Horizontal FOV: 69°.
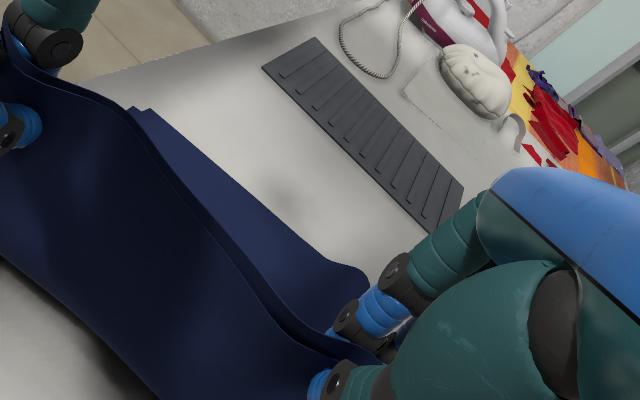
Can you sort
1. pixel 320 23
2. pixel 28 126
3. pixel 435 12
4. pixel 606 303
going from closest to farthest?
pixel 606 303 → pixel 28 126 → pixel 320 23 → pixel 435 12

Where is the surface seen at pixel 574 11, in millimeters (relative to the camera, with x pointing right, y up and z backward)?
(726, 538, -1319)

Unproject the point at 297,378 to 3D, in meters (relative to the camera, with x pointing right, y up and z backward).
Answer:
(-0.008, -0.067, -0.174)

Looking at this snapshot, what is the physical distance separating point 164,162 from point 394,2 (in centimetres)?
81.5

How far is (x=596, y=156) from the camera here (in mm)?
1210

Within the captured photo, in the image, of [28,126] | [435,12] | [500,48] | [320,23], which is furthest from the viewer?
[500,48]

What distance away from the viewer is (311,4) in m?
1.631

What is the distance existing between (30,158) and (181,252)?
0.220ft

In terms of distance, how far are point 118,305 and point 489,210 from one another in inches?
5.92

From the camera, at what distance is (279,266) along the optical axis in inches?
13.09

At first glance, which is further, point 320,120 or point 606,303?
point 320,120

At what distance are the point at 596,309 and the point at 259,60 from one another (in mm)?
443

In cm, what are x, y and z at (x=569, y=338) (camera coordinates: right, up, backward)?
(3.9, -2.2, -7.3)

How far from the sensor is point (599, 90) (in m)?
1.475

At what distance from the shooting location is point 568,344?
7.3 cm

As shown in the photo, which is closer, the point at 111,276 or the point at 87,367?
the point at 111,276

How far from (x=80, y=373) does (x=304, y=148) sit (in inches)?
10.58

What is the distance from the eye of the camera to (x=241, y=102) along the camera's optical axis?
413 millimetres

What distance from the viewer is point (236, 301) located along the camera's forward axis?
16.1 centimetres

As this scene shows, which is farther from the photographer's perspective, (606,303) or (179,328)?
(179,328)

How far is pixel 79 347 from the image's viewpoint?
0.744 ft

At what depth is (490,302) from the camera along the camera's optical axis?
83 mm

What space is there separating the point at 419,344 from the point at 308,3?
170.2 cm
